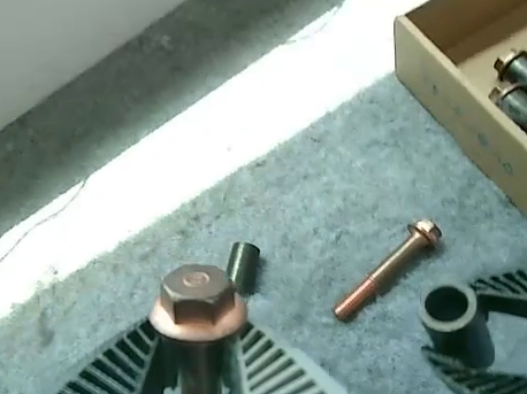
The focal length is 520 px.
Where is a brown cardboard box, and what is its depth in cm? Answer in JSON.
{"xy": [513, 5], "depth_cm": 34.6}
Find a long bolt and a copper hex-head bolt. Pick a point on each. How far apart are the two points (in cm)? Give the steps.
Long bolt: pixel (198, 311), depth ≈ 11.1 cm
Copper hex-head bolt: pixel (424, 237), depth ≈ 29.2 cm
Gap across the image ≈ 12.7 cm
Depth gap = 29.2 − 11.1 = 18.1 cm
Straight-line distance = √(gap across the image² + depth gap²) = √(12.7² + 18.1²) = 22.1 cm
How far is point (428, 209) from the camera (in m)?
0.31
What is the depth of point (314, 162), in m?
0.35
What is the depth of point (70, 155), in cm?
43.7
